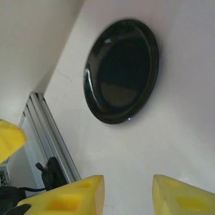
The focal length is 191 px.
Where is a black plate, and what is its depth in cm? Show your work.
Position in the image: (121, 70)
Edge pixels: (104, 122), (138, 20)
Apparent span = sqrt((138 - 104)**2 + (122 - 20)**2) = 108 px
True span ~ 14.5 cm
Distance from the camera = focal length * true span / apparent span = 191 * 14.5 / 108 = 25.6 cm
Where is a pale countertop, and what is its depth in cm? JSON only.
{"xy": [214, 96], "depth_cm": 19.3}
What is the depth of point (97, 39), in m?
0.30
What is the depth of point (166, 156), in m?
0.23
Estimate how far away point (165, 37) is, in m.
0.24
